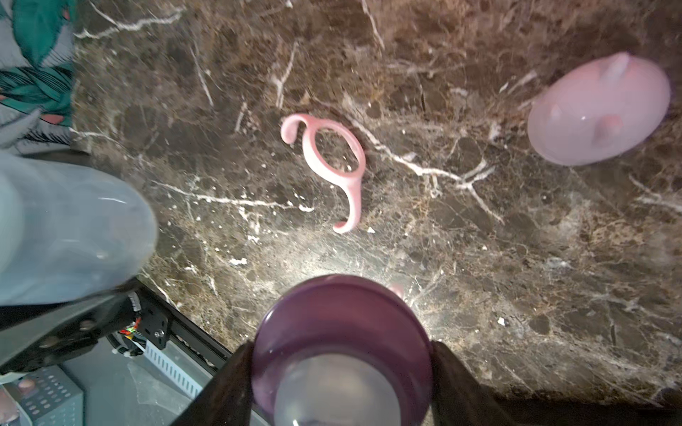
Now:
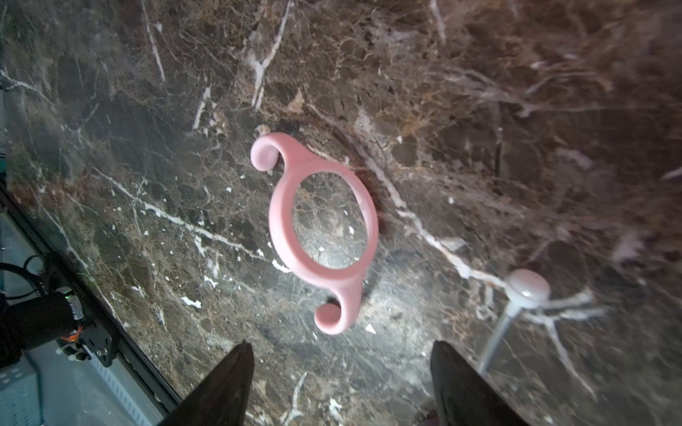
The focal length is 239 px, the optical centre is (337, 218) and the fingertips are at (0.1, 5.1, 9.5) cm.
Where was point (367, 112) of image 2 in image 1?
[348, 94]
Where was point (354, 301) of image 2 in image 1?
[357, 199]
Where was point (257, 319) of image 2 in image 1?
[291, 254]
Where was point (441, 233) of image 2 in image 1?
[402, 152]
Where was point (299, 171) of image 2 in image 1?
[316, 125]
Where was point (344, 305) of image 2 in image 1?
[351, 200]
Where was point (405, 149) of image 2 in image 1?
[373, 109]
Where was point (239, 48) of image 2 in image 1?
[265, 74]
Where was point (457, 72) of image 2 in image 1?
[393, 62]
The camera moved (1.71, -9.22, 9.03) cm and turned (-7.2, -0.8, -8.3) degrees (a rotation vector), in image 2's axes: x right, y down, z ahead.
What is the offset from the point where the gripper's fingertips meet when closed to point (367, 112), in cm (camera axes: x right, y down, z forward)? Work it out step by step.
Match in image 1: (348, 94)
Lens distortion: small, but non-square pixels can throw off triangulation
Depth by eye ≈ 15.3 cm
Right of the camera ≈ 1.9 cm
Down from the camera ≈ -6.3 cm
From the fingertips = (right, down, depth) − fingertips = (1.9, -6.3, 15.3) − (0.1, 5.1, 9.5) = (1.8, -11.4, 5.8) cm
Would closing now pinch that exact spot? no
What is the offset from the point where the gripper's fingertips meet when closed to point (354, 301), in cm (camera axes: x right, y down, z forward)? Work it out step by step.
Match in image 1: (357, 199)
Lens distortion: small
Corrected for the turn = (357, 199) rotated by (7.2, 0.8, 8.3) degrees = (366, 172)
Parallax in y = 172 − 301 = -129 px
Pixels from centre = 172 − 218 = -46 px
Depth = (focal length × move down − pixels from centre × move ahead) ÷ parallax = (239 × (-9.22) − (-46) × 9.03) ÷ (-129) = (-2203.58 − (-415.38)) ÷ (-129) = -1788.2 ÷ (-129) = 13.9 cm
Right of the camera ≈ 1.0 cm
Down from the camera ≈ 4.4 cm
From the fingertips = (right, down, depth) − fingertips = (1.0, 4.4, 13.9) − (0.1, 5.1, 9.5) = (0.9, -0.7, 4.4) cm
Would closing now pinch that exact spot? no
